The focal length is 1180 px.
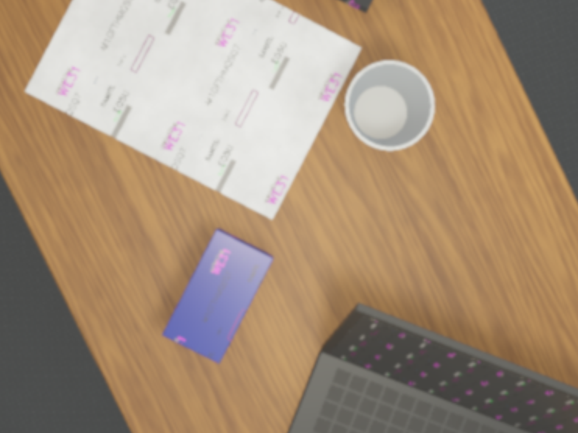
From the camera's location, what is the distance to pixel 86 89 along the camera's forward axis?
4.186 ft

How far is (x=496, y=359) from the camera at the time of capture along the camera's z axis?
110.0 cm

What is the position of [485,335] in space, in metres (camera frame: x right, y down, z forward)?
(0.216, 0.131, 1.290)

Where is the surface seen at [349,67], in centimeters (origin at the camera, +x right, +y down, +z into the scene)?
(6.6, -16.2, 128.3)

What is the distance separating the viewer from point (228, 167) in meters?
1.280

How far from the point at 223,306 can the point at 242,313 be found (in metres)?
0.021

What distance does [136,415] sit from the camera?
128.0 cm

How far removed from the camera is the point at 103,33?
50.23 inches

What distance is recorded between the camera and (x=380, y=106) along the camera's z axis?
1.280 meters

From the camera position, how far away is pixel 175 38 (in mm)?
1278

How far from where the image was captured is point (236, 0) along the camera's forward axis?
4.197ft

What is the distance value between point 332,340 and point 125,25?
1.324 feet

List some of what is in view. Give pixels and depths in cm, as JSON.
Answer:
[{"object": "cup", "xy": [390, 105], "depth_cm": 128.1}]
